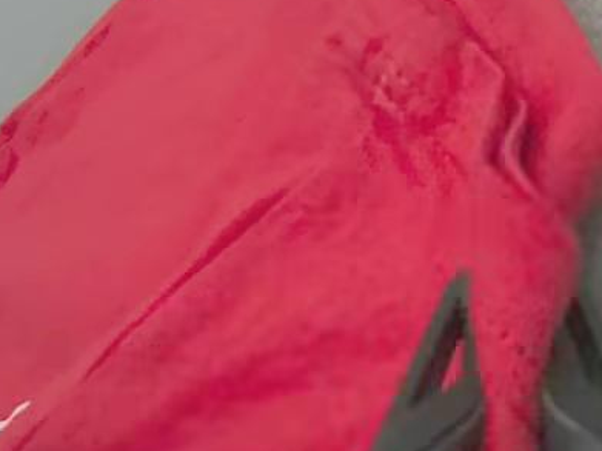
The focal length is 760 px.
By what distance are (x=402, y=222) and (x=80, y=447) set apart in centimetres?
6.8

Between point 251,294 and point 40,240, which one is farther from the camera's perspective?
point 40,240

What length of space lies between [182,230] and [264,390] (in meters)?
0.052

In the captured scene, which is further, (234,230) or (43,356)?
(43,356)

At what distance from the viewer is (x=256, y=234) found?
0.435 ft

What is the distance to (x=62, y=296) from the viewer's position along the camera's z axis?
0.629 ft

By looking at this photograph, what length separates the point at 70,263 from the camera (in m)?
0.197

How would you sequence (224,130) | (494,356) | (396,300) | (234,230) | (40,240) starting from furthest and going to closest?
(40,240) > (224,130) > (234,230) > (396,300) > (494,356)

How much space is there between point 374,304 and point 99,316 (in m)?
0.080

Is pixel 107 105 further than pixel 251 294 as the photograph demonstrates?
Yes

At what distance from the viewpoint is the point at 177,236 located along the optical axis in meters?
0.164

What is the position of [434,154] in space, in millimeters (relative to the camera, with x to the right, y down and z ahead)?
(20, -11, 116)

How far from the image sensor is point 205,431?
0.128 metres

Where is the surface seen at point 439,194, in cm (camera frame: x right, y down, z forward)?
(2.0, -0.5, 11.3)

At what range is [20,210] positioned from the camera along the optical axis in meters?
0.242

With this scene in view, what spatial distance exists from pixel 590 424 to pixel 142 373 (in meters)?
0.086

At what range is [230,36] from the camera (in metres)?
0.192

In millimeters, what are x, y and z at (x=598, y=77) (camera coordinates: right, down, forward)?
(41, -21, 100)

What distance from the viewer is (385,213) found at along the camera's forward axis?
119 mm

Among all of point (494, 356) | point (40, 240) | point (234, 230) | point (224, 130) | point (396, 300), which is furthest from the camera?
point (40, 240)

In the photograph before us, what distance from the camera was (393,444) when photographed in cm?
7.4

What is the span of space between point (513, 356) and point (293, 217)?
0.056 m

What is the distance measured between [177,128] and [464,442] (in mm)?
132
